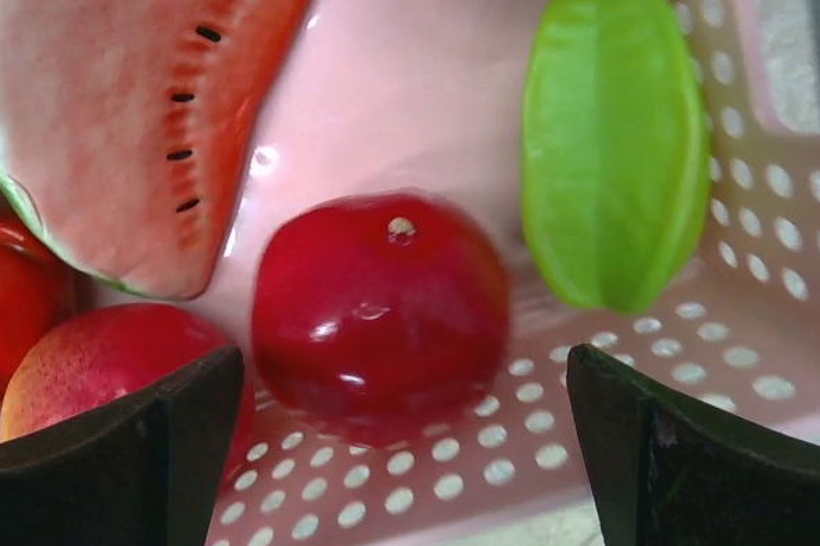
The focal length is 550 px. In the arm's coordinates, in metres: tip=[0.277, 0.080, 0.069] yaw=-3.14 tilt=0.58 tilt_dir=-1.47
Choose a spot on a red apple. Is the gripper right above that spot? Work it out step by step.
Red apple: at (379, 313)
Spot straight below the gripper: (404, 357)
Offset right in the picture: about -0.005 m
Offset up in the picture: about 0.016 m
Picture right, in the arm's axes = (cos(yaw), sin(yaw)) = (cos(-3.14), sin(-3.14)) = (-1.000, -0.002)
Picture up, in the arm's axes = (-sin(yaw), cos(yaw)) = (0.002, -1.000)
Move = offset right * picture right + offset up * picture up = -0.005 * (-1.000, -0.002) + 0.016 * (0.002, -1.000) = (0.005, -0.016) m
Target = tip + move = (0.277, 0.080) + (0.005, -0.016) = (0.282, 0.064) m
Length of the move = sqrt(0.005^2 + (-0.016)^2) = 0.017 m
Lined up (within 0.02 m)? 0.017 < 0.02, so yes
